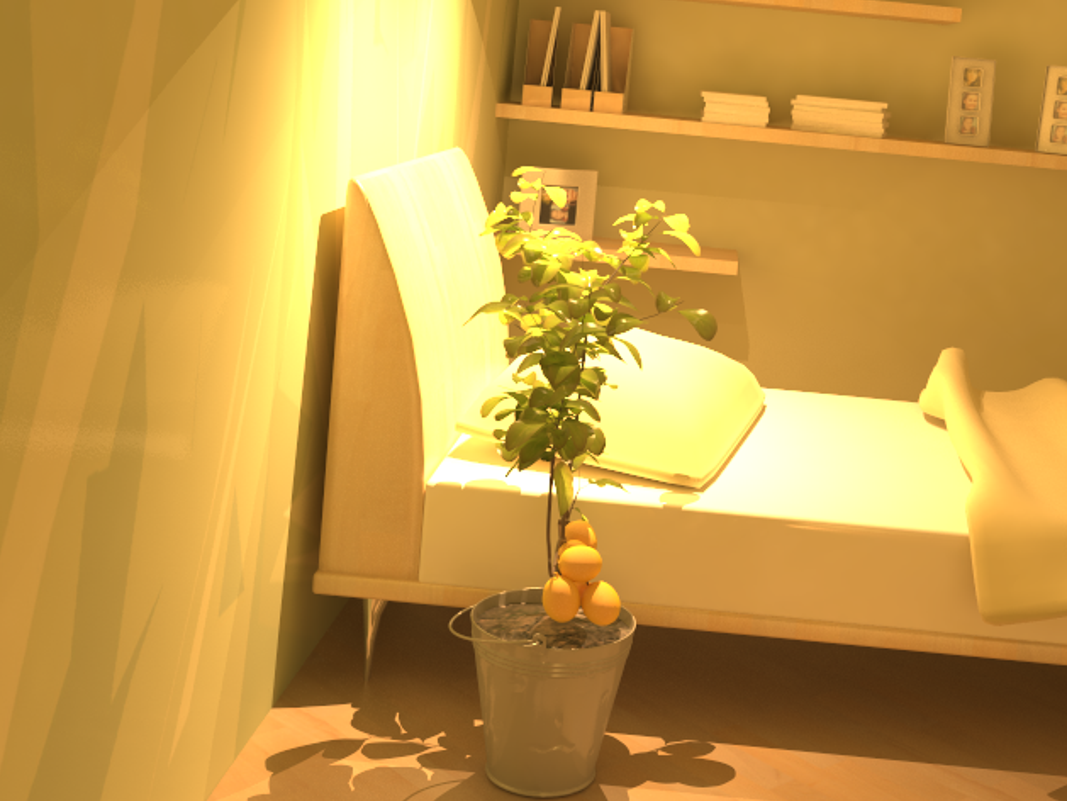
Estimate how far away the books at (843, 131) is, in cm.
455.5
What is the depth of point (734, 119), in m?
4.552
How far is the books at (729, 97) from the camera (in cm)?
454.5
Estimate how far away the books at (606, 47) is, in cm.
454.5
